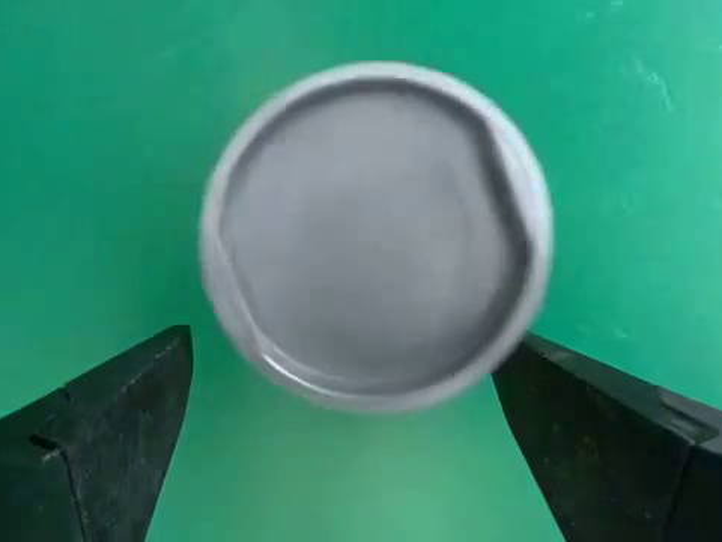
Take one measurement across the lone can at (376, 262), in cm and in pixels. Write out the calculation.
True span ≈ 6.9 cm
Edges: (376, 62), (376, 413)
Span in the image = 413 - 62 = 351 px
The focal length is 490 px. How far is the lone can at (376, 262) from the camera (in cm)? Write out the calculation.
Distance from the camera = focal length * true span / span in the image = 490 * 6.9 / 351 = 9.6 cm
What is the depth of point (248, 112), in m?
0.13
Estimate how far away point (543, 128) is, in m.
0.12
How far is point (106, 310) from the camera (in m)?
0.13
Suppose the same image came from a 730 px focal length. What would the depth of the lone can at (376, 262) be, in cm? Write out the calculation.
Distance from the camera = focal length * true span / span in the image = 730 * 6.9 / 351 = 14.4 cm
